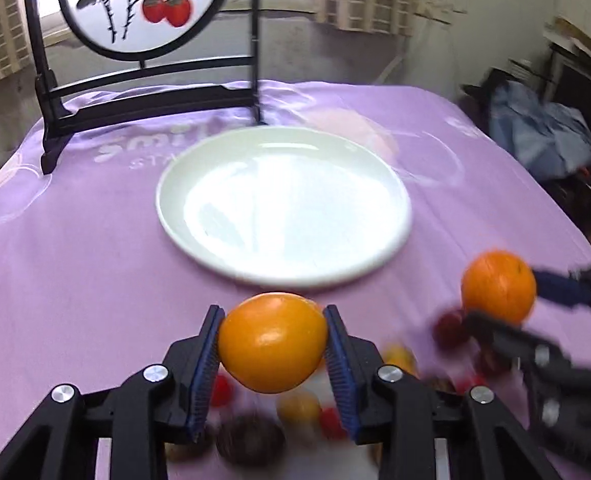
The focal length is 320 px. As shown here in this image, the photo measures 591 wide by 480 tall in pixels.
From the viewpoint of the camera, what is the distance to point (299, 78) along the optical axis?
1056mm

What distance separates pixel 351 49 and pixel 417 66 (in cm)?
30.1

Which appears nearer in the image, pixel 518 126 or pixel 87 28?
pixel 87 28

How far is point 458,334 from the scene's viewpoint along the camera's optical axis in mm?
211

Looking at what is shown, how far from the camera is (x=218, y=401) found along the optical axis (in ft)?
0.578

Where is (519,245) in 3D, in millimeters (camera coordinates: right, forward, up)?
(279, 318, -7)

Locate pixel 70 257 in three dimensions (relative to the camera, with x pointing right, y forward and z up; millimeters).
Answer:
(-226, 258, -18)

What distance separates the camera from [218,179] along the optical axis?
35.2 centimetres

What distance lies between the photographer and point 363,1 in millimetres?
713

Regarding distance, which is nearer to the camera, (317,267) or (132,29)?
(317,267)

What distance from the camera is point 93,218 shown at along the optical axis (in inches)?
11.74

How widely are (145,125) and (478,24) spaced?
1385 mm

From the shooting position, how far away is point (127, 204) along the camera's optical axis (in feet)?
1.042

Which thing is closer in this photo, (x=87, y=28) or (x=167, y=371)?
(x=167, y=371)

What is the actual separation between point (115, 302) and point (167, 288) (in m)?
0.048

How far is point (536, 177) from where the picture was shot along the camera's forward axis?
2.703 ft

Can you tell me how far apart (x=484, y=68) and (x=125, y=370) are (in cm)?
160.5
